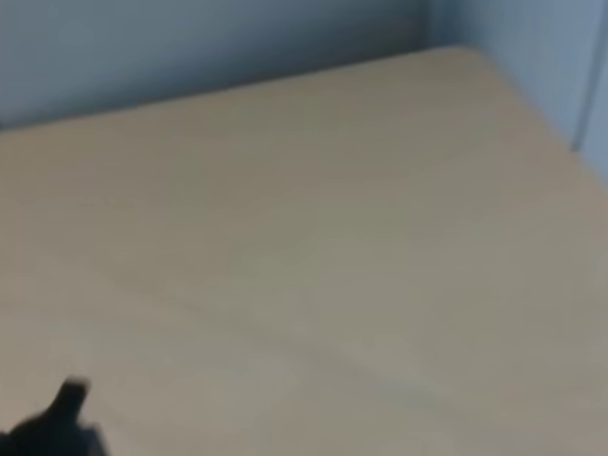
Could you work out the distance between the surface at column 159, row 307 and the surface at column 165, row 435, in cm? around 9.3 cm
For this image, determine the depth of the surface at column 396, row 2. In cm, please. around 73.0 cm
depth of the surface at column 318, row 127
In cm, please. around 63.6 cm
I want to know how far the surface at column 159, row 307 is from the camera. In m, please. around 0.514 m
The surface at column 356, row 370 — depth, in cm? around 46.8 cm
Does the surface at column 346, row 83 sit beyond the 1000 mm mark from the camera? no
